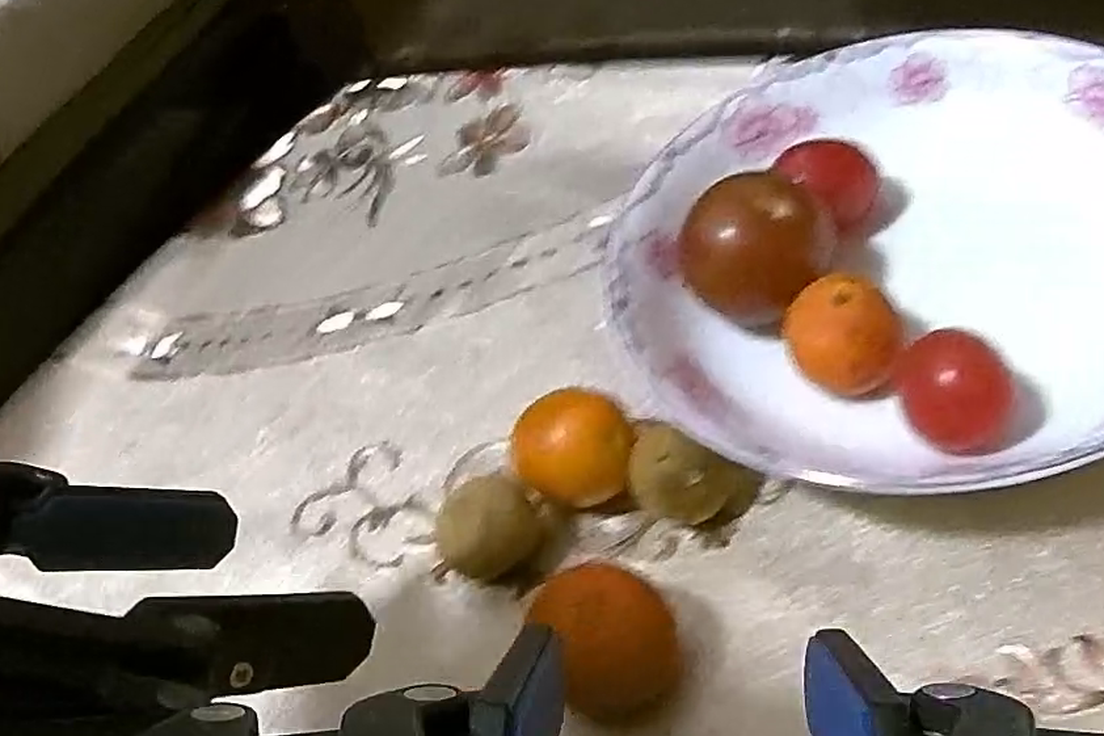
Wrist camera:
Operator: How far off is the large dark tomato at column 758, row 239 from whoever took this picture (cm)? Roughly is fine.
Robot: approx. 24 centimetres
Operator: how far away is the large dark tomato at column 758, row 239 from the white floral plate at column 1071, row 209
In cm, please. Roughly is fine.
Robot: approx. 10 centimetres
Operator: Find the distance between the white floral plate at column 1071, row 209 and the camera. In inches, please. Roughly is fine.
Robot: approx. 10 inches
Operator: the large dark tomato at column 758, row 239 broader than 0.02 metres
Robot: yes
